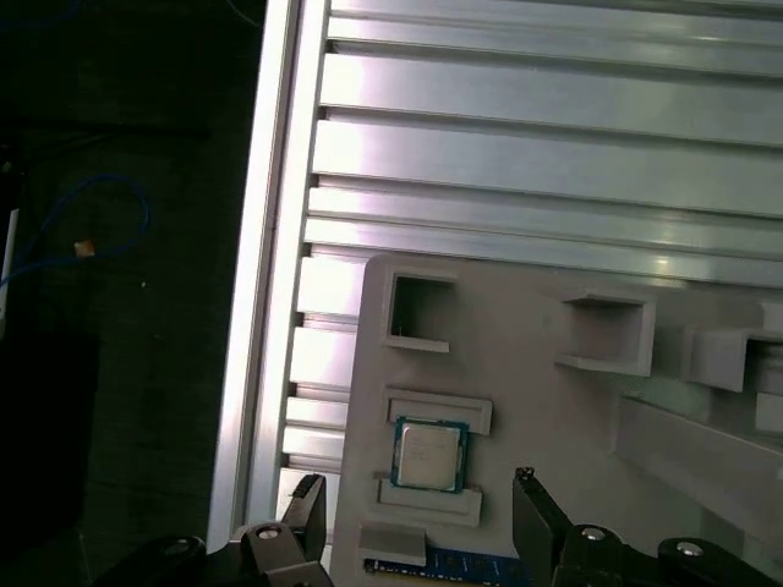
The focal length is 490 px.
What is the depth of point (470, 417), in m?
0.253
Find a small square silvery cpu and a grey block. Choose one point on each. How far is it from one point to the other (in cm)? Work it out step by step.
Small square silvery cpu: at (431, 446), depth ~ 24.8 cm
Grey block: at (428, 406), depth ~ 25.4 cm
Gap in the image plane ~ 2.0 cm
Depth gap = 25.4 - 24.8 = 0.6 cm
Total distance = sqrt(gap in the image plane**2 + depth gap**2) = sqrt(2.0**2 + 0.6**2) = 2.1 cm
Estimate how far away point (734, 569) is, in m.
0.092
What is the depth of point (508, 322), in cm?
26.4
